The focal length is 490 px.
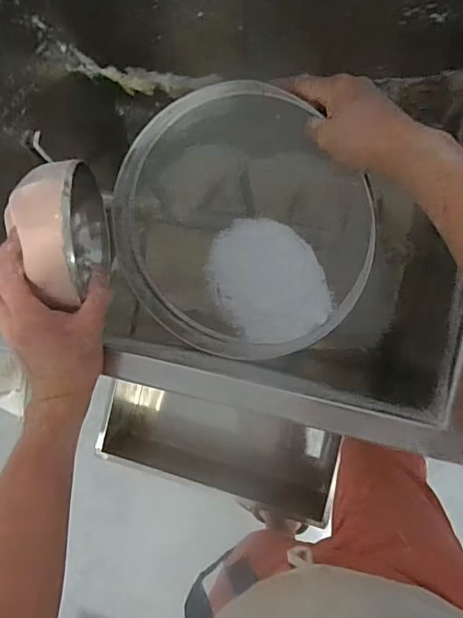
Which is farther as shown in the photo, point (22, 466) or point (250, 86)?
point (250, 86)

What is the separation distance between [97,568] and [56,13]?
1418 millimetres

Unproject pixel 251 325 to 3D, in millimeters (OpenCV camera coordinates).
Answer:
(25, 21, 609)

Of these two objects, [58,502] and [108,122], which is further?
[108,122]

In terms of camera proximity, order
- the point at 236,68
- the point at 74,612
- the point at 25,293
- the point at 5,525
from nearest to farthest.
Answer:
the point at 5,525
the point at 25,293
the point at 236,68
the point at 74,612

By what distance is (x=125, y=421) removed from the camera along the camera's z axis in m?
1.345

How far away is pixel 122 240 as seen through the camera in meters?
0.596

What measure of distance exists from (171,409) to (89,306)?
0.973 meters

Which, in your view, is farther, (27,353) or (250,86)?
(250,86)

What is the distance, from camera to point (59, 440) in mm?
426

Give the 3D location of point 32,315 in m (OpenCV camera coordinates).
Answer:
(-0.174, 0.006, 0.423)

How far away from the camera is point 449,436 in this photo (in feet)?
1.389

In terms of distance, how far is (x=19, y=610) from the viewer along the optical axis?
0.355 meters

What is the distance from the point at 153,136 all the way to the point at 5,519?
1.325 feet

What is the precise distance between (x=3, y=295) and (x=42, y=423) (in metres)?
0.115

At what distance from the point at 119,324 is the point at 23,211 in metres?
0.535

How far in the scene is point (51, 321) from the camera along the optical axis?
432 mm

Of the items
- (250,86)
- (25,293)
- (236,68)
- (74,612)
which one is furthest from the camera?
(74,612)

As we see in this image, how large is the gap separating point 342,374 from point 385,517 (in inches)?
16.11

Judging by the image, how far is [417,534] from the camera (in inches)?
23.23

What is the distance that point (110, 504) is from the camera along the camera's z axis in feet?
4.793

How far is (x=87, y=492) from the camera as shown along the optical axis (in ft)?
4.804

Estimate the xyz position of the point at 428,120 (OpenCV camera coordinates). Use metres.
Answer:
(0.299, -0.286, 0.742)
